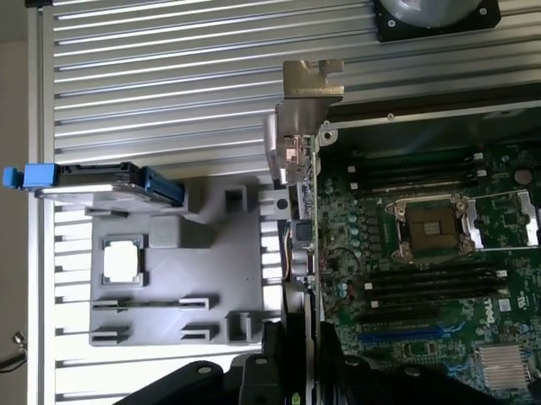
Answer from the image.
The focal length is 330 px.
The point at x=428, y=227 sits 0.390 m from the camera.
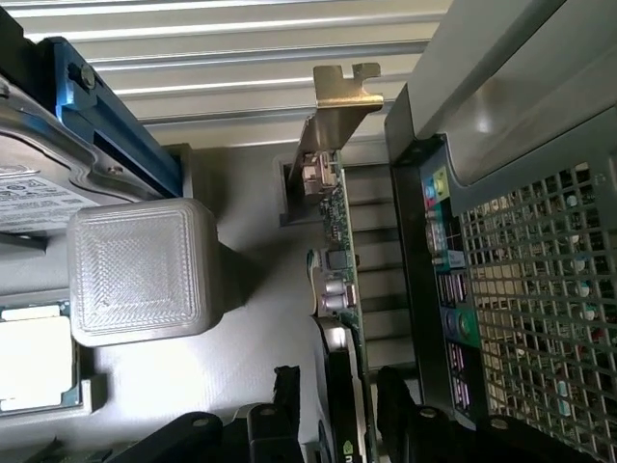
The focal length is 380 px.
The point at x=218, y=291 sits 0.083 m from the camera.
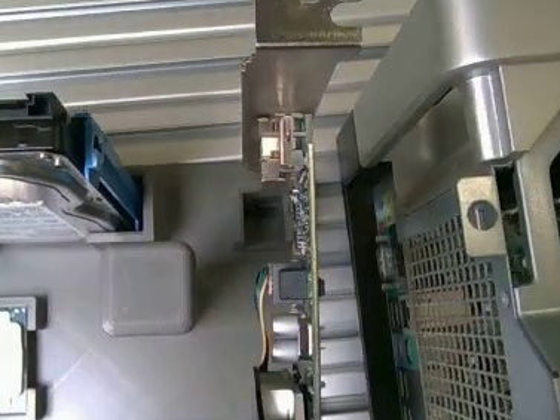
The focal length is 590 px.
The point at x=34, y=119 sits 0.175 m from the camera.
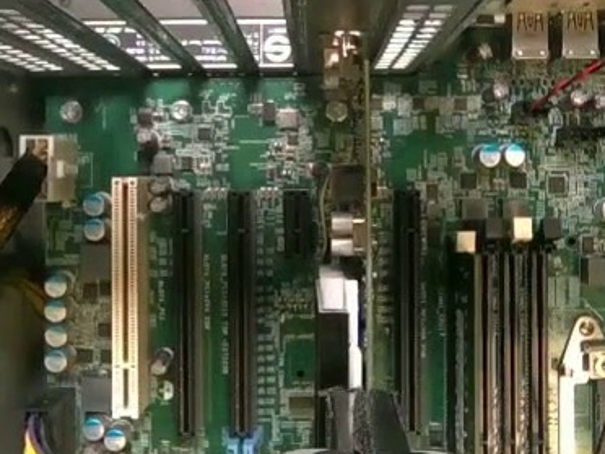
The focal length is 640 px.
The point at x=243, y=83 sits 0.240 m from the camera.
